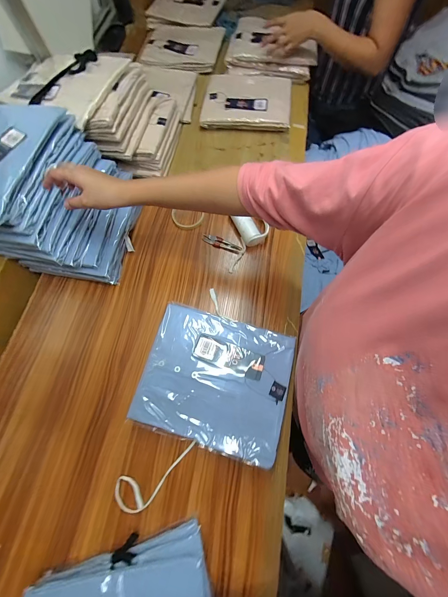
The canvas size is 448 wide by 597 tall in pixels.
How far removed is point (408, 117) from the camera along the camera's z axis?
3.628 feet

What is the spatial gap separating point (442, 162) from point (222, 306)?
0.43 m

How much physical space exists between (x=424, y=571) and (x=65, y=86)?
33.26 inches

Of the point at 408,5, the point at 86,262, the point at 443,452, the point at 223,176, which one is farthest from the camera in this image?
the point at 408,5

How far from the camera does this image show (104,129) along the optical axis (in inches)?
19.22

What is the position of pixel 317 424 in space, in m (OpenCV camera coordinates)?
(0.104, 0.138, 0.289)

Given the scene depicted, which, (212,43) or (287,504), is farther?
(287,504)

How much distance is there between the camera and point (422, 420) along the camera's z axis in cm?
19.7

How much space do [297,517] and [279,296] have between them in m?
1.13

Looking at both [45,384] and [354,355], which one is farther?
[45,384]

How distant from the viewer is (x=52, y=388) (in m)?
0.54

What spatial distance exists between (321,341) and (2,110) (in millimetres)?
675

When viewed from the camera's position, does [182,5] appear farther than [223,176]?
Yes

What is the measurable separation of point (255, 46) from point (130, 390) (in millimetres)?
1035

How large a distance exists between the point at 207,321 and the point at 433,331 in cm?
35.7

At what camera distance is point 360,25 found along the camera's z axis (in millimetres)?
706

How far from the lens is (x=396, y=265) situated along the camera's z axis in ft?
0.67

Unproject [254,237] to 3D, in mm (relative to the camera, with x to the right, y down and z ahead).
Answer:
(70, -146, 566)

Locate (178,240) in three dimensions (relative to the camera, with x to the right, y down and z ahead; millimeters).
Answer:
(-115, -151, 610)

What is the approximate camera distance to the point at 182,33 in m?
0.81

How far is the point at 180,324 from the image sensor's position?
480 mm

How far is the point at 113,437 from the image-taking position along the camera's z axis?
500mm

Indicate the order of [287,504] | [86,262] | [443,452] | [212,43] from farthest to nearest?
[287,504]
[212,43]
[86,262]
[443,452]
